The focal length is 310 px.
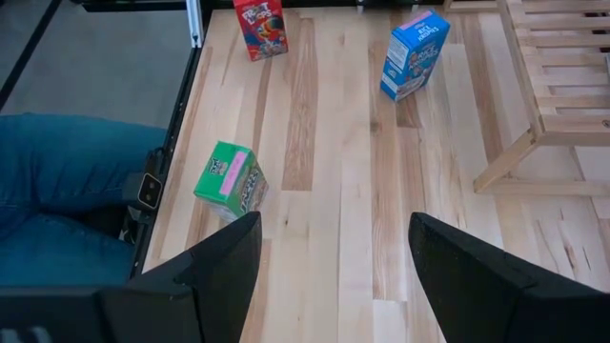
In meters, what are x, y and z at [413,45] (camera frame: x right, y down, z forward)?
(0.143, -0.175, 0.414)

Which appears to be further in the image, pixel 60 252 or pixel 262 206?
pixel 60 252

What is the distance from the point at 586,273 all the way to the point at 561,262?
0.096 ft

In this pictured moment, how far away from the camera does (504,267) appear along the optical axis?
0.066m

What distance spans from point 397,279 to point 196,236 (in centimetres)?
28.8

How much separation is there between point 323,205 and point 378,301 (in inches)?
5.89

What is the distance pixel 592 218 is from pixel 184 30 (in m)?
2.002

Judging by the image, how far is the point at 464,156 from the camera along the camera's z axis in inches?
18.67

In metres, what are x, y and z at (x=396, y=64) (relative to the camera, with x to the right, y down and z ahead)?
(0.133, -0.164, 0.458)

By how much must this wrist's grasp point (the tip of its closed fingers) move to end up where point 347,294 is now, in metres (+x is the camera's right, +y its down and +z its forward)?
(0.041, 0.139, 0.290)

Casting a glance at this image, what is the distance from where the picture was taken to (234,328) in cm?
8.0

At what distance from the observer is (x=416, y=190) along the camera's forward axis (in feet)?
1.498

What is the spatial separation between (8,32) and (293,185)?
2.652 m

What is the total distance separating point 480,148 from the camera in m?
0.479

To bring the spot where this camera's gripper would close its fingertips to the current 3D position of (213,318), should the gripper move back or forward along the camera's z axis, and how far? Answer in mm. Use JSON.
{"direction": "back", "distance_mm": 44}

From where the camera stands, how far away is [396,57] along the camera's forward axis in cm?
45.0

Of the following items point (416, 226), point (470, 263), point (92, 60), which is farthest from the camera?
point (92, 60)

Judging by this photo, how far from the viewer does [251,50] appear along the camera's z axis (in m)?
0.561

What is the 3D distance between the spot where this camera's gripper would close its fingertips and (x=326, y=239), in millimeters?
332

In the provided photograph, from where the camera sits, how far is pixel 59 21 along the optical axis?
2024 mm

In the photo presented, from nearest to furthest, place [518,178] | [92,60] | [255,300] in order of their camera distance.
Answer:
[255,300], [518,178], [92,60]

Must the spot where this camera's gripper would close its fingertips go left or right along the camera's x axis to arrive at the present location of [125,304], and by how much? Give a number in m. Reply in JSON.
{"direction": "left", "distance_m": 0.035}

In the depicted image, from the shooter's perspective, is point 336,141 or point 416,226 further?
point 336,141

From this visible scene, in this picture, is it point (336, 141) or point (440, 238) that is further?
point (336, 141)

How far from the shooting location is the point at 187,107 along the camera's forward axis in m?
0.550

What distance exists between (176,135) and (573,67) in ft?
1.803

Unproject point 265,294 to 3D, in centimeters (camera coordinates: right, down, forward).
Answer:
(-5.7, 16.0, 40.5)
